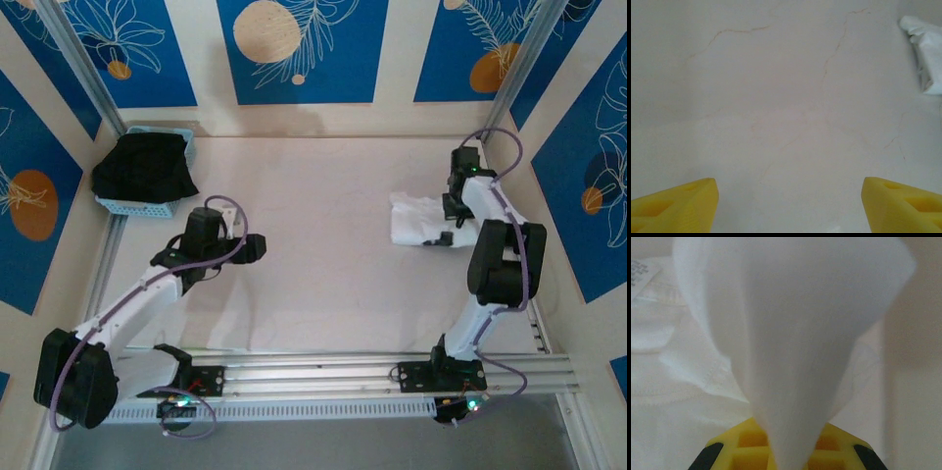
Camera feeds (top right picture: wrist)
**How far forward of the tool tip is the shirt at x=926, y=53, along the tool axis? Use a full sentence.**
In the gripper's forward direction, the gap from the tips to the shirt at x=926, y=53 measures 32.7 centimeters.

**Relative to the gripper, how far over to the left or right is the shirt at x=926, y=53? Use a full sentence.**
To line the gripper up with the shirt at x=926, y=53, it needs to move 27.5 centimeters to the right.

